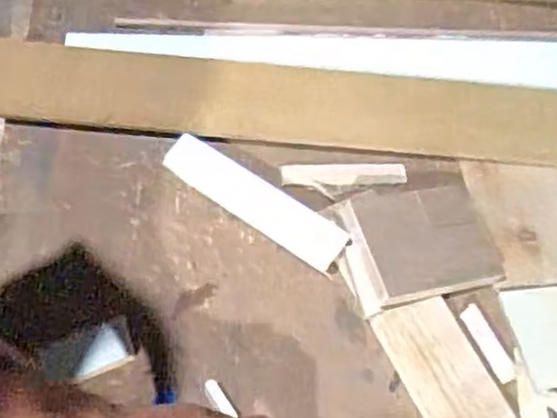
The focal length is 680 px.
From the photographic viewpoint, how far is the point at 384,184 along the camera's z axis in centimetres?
71.7

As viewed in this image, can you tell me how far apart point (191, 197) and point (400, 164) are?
8.69 inches

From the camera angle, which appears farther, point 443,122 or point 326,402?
point 443,122

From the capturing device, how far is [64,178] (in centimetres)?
69.1

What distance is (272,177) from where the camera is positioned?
0.711 meters

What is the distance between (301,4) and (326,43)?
0.225 ft

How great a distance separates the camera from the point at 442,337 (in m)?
0.642

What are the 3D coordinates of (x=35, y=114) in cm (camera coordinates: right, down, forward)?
(-25.6, -10.0, 70.9)

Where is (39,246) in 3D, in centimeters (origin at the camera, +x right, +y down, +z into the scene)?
(-23.4, 3.7, 66.3)

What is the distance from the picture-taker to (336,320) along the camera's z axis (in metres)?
0.651

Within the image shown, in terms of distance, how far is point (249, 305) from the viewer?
2.165ft

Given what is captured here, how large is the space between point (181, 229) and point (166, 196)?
4.0cm

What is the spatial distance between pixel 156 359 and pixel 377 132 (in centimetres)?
32.2

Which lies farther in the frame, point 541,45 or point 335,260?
point 541,45

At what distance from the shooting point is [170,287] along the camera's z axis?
2.144 ft

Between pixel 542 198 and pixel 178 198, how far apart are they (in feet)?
1.222

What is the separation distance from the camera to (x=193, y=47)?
0.751 m

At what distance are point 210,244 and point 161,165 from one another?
0.099 m

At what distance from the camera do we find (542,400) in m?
0.622

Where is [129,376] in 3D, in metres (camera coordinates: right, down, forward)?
(-0.133, 0.149, 0.613)

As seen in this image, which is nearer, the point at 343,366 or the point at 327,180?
the point at 343,366
